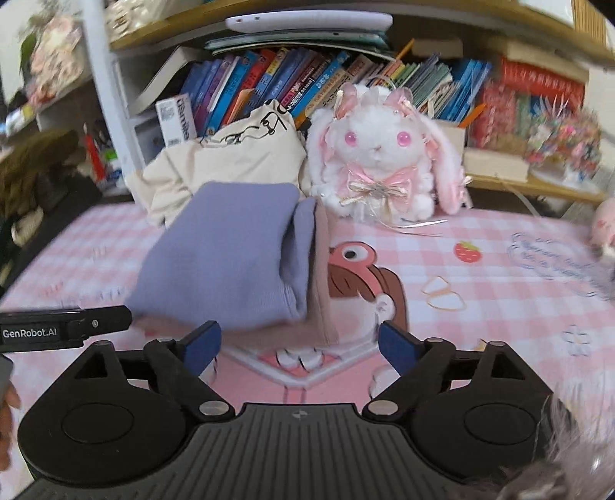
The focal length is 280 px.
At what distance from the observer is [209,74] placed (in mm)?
431

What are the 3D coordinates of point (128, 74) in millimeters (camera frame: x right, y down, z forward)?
(-335, -359, 410)

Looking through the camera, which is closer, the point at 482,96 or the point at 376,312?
the point at 376,312

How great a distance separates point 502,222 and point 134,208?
2.175ft

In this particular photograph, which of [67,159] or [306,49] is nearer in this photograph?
[306,49]

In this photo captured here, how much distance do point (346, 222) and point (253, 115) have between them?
0.800 ft

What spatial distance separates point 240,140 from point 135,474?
47.4 cm

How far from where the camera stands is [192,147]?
438 millimetres

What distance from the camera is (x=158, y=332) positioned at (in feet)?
0.842

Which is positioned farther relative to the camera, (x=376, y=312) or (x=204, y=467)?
(x=376, y=312)

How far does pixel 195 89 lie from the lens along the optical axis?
1.485ft

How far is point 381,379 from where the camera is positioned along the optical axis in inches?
8.25

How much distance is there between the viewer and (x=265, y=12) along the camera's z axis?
270 mm

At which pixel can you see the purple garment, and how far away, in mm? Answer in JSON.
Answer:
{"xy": [227, 258], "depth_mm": 270}

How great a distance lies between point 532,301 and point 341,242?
24.5 centimetres

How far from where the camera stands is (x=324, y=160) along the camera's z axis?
14.19 inches

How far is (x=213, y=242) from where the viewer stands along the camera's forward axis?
0.289 m

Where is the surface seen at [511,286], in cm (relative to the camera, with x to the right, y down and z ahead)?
(24.3, 3.5, 25.9)
